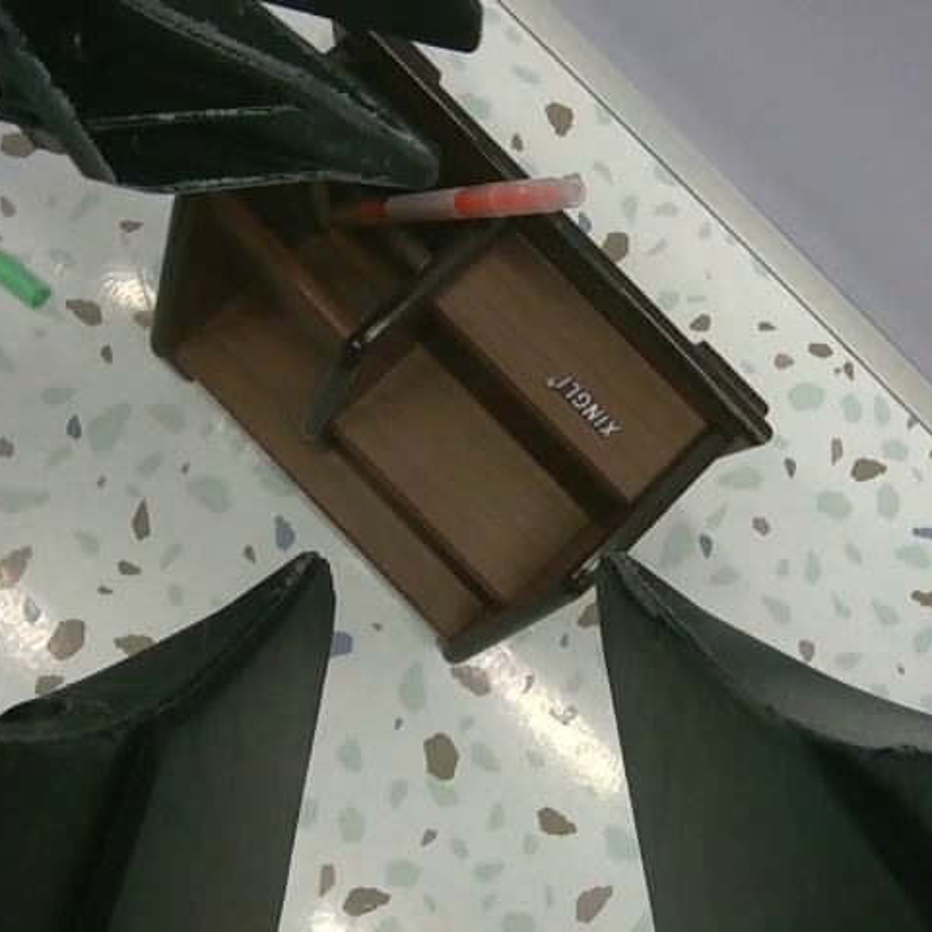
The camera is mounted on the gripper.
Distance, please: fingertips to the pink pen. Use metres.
Approx. 0.121 m.
